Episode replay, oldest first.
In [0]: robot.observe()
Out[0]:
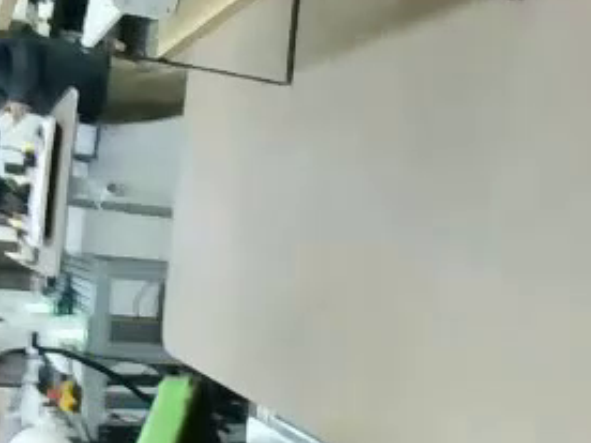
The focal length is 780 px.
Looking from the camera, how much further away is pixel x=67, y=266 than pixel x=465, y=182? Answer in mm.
2062
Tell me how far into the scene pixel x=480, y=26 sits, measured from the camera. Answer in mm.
577
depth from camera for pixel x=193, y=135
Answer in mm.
1197
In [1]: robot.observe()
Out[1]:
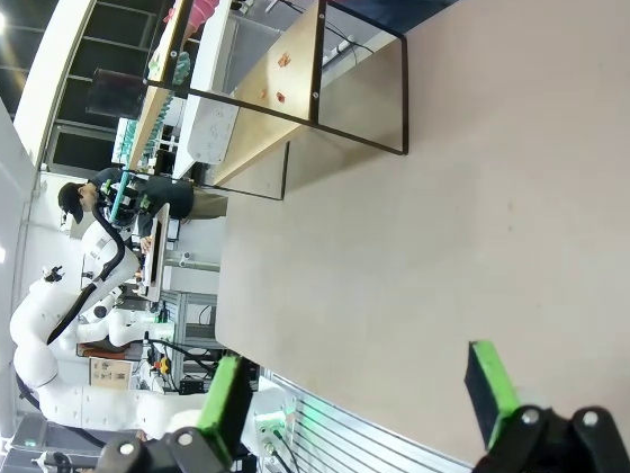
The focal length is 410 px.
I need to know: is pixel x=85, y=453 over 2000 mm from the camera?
yes
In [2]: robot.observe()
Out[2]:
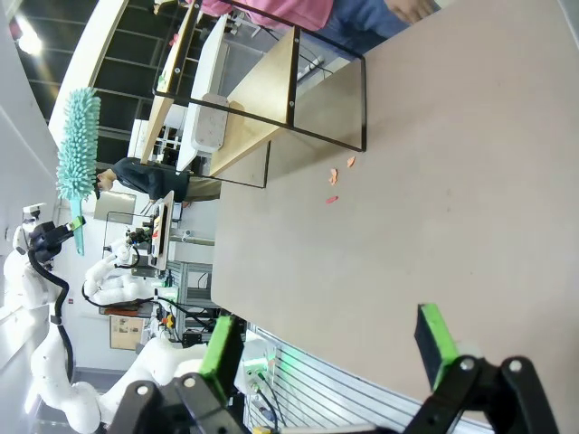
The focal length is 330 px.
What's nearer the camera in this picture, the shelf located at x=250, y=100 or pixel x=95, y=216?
shelf located at x=250, y=100
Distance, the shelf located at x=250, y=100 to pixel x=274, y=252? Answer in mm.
369
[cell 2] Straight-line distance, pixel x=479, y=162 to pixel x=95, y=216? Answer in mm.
5737
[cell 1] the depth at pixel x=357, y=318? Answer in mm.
609
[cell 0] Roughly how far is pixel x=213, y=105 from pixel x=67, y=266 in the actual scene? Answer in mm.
1694
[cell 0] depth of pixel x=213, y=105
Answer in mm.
1128
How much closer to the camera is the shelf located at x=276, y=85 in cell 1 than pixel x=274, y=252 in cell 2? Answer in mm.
208
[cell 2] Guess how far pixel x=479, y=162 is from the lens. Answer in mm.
360
